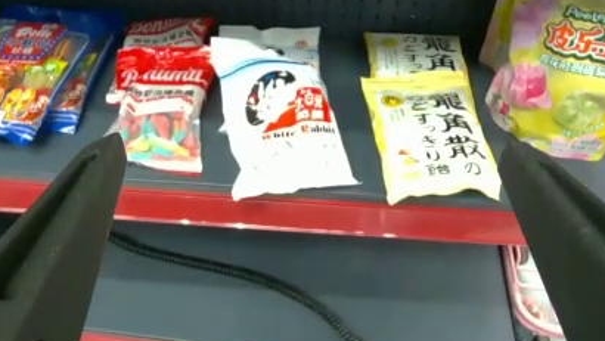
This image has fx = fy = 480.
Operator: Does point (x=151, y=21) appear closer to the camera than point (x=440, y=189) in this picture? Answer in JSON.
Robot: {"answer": false}
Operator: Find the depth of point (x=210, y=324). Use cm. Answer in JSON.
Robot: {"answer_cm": 83.0}
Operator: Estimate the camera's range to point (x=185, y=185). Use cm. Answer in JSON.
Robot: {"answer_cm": 52.8}
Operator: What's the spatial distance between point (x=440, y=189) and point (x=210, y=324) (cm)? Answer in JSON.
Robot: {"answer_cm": 50.0}
